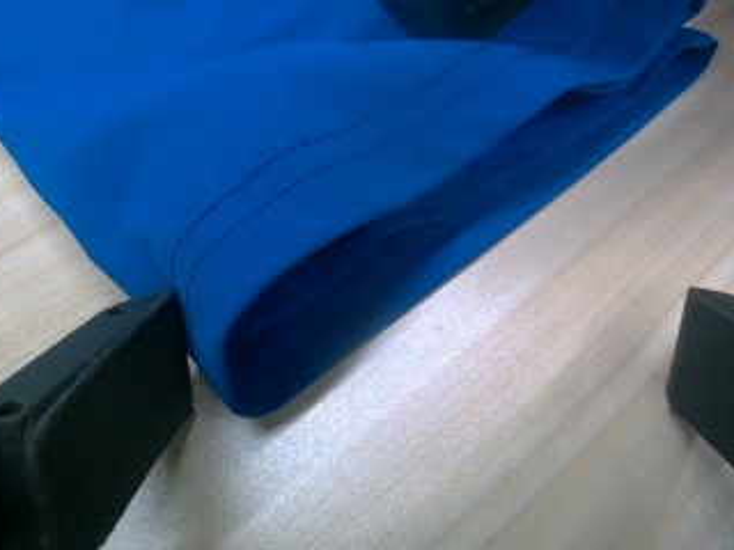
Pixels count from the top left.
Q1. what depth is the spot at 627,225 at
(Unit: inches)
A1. About 4.7 in.

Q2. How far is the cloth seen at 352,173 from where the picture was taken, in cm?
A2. About 9.1 cm.

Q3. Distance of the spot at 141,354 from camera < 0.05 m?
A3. No.

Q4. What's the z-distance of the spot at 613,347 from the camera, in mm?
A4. About 104 mm.

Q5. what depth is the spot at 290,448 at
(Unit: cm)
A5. About 9.5 cm.

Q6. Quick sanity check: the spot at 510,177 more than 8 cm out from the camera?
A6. Yes.

